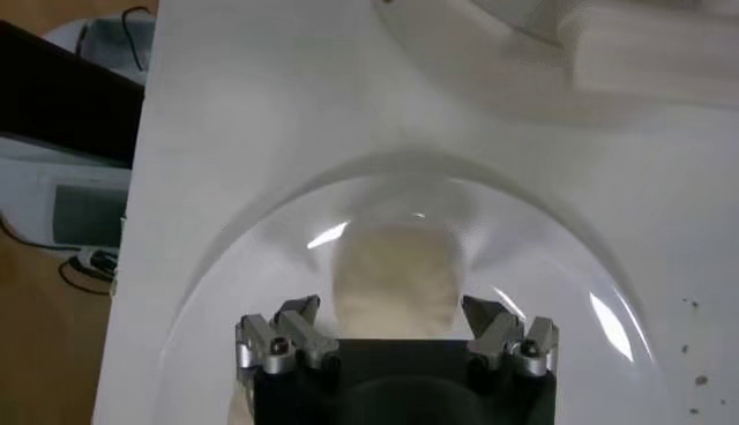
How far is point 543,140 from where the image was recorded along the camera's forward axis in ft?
0.893

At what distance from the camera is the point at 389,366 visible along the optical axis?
0.146 meters

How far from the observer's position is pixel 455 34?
0.284m

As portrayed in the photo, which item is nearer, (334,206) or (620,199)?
(334,206)

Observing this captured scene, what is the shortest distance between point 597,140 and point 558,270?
10.4 cm

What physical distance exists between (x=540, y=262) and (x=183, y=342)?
9.18 inches

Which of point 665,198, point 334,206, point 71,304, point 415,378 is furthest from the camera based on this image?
point 71,304

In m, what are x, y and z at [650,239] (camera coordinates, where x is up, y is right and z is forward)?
(-0.018, 0.194, 0.263)

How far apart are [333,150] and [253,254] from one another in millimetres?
92

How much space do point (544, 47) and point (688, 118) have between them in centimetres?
17.4

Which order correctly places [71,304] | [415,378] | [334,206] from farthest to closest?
[71,304] → [334,206] → [415,378]

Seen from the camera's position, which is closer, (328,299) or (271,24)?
(328,299)

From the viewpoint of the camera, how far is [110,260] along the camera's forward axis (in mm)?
780

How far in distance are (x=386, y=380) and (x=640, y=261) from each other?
222 mm

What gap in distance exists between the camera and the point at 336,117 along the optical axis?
278 millimetres

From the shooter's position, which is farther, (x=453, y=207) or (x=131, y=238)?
(x=131, y=238)

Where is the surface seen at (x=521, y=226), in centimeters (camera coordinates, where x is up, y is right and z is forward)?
(-0.8, 9.4, 24.0)

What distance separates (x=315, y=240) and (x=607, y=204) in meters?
0.206

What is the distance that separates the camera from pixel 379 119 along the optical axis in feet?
0.910

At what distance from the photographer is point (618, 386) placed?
0.787 feet

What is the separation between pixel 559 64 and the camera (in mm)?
187

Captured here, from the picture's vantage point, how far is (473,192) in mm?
240

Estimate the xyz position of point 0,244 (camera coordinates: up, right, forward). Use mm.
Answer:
(-78, -966, 973)
